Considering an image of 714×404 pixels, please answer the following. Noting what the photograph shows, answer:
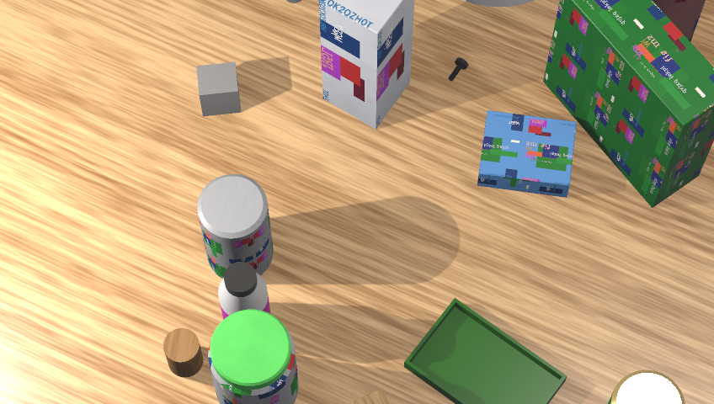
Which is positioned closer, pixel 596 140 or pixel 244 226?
pixel 244 226

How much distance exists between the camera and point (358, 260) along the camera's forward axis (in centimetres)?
171.9

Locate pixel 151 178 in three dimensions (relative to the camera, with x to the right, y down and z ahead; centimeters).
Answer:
(-21.0, -2.4, 175.6)

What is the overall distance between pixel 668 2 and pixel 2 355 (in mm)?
733

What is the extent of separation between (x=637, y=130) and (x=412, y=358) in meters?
0.31

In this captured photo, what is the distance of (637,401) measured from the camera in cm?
153.2

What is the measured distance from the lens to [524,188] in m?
1.74

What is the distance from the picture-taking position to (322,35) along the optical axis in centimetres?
166.8

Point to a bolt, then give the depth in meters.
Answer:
(460, 66), 1.797 meters

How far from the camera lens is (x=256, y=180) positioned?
5.757 ft

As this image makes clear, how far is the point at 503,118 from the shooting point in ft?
5.74

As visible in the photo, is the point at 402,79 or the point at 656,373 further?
the point at 402,79

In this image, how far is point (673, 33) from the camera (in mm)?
1609

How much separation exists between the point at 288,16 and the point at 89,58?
0.703 feet

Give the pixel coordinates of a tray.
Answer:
(481,363)

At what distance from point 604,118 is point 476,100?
0.15 metres

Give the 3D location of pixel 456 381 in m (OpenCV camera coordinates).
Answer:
(0.096, 0.174, 1.664)

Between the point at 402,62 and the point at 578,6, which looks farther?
the point at 402,62

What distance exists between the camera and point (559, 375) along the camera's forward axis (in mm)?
1656
